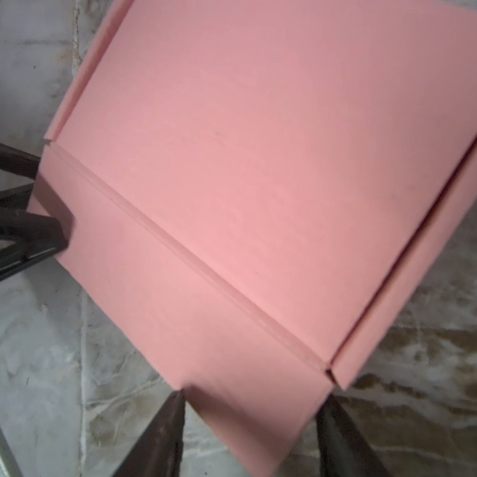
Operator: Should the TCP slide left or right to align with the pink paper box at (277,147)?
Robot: right
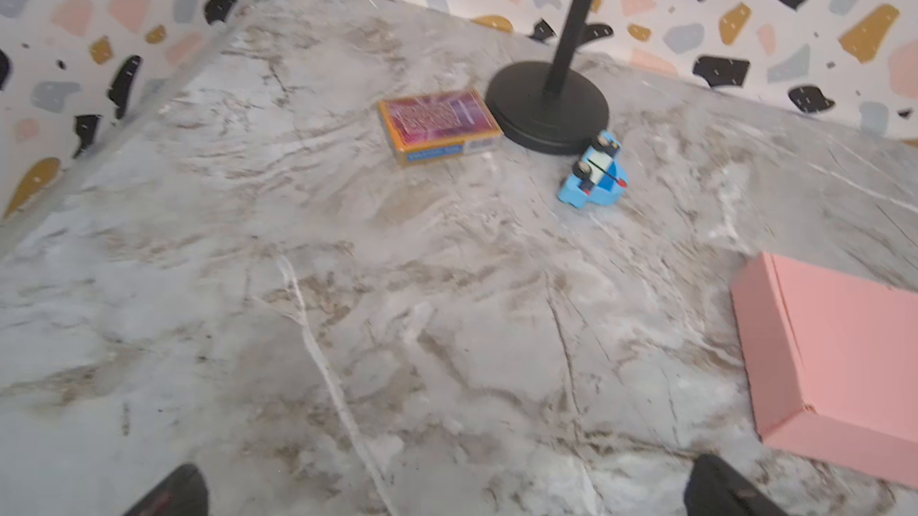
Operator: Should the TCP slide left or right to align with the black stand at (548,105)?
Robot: right
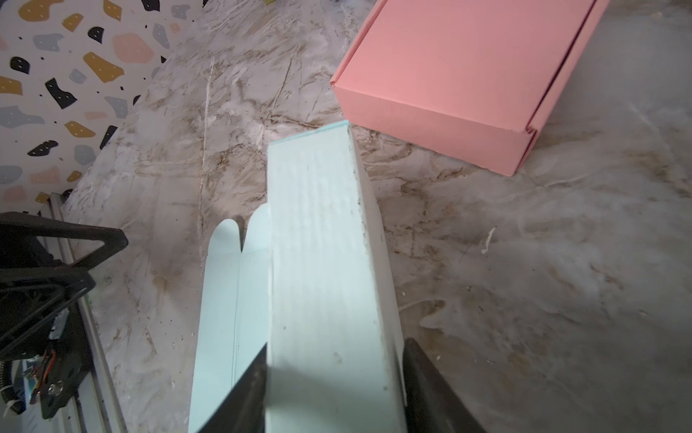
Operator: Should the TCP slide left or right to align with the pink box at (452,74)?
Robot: right
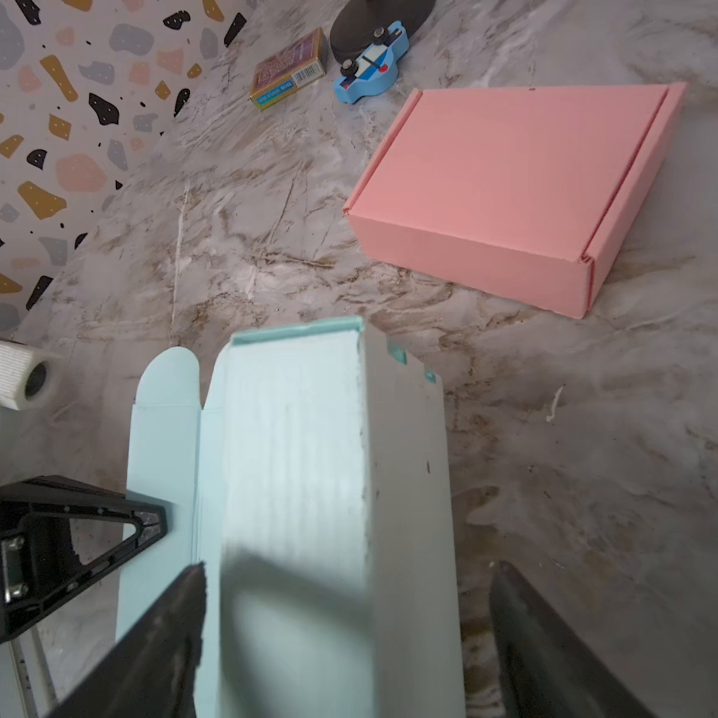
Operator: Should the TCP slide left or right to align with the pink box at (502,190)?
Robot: right
